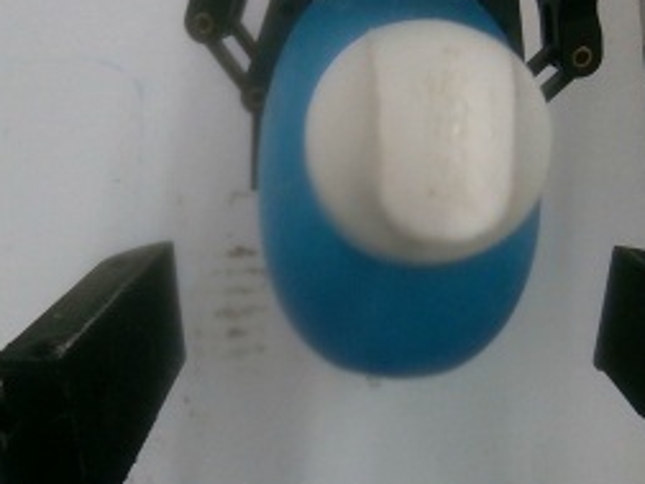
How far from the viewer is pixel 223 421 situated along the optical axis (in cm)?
30.1

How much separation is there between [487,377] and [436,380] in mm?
28

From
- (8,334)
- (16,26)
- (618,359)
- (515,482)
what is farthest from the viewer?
(16,26)

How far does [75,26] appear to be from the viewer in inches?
13.65

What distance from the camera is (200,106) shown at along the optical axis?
0.335m

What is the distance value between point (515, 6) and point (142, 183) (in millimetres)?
245

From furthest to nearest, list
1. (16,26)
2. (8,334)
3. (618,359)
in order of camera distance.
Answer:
(16,26) > (8,334) > (618,359)

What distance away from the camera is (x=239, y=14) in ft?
0.484

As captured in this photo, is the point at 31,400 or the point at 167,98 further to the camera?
the point at 167,98

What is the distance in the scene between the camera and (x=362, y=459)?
296 mm

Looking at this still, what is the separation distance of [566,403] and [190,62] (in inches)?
11.57

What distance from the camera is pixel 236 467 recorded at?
29.7cm

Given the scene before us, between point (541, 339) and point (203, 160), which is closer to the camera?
point (541, 339)

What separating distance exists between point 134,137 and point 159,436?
0.565 feet

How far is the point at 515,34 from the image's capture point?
0.142 meters

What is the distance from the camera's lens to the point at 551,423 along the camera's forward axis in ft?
0.976

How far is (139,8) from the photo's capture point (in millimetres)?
348

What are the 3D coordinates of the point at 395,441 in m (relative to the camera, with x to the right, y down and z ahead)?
(0.040, 0.108, 0.297)

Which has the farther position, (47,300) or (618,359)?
(47,300)

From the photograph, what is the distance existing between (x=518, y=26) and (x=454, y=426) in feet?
0.729

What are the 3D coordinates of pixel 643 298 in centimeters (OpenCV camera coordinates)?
(5.1, 0.9, 8.7)

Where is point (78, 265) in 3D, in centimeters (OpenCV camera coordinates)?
(-13.9, 1.3, 31.9)

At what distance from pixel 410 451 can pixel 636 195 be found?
19.7 cm
